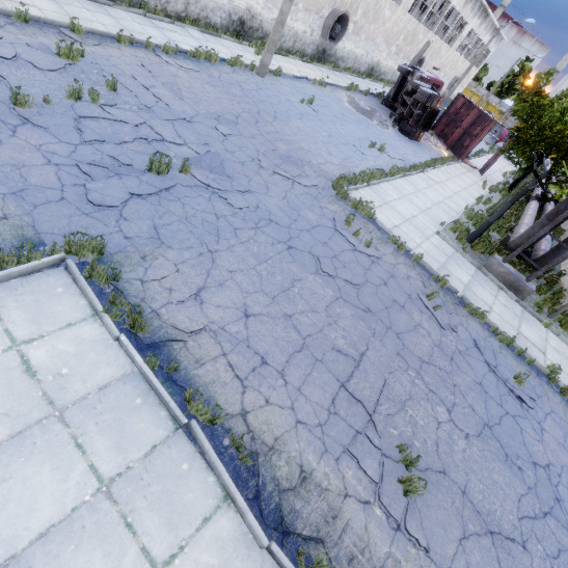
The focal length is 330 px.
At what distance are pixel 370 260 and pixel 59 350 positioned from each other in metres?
7.54

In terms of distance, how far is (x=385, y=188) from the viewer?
1386 cm

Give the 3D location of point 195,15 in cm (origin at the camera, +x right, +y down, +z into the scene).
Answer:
(-442, -1337, 1659)

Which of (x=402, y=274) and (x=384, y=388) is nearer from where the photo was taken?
(x=384, y=388)

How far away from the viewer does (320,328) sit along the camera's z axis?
660 centimetres

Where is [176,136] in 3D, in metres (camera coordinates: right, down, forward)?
(-2.90, -3.93, 8.84)

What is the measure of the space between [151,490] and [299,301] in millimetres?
4165

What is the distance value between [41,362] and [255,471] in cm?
300

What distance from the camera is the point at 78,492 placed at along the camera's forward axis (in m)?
3.32

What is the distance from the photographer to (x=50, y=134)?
6686mm

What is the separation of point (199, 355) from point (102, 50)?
428 inches

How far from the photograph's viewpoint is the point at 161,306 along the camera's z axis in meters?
5.24

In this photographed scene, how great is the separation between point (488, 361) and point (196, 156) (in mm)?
9236

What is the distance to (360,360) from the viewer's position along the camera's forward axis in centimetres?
652

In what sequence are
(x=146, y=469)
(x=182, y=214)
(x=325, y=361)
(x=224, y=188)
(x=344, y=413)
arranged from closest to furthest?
(x=146, y=469) < (x=344, y=413) < (x=325, y=361) < (x=182, y=214) < (x=224, y=188)

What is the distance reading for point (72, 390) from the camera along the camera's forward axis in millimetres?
3894

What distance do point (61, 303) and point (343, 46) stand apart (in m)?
30.0

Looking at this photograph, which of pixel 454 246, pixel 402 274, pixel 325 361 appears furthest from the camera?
pixel 454 246

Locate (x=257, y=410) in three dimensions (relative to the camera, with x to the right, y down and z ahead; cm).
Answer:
(-40, 186, 483)

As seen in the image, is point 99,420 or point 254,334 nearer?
point 99,420

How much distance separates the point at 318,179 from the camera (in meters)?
11.4

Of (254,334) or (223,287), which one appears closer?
(254,334)

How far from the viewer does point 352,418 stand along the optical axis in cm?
553
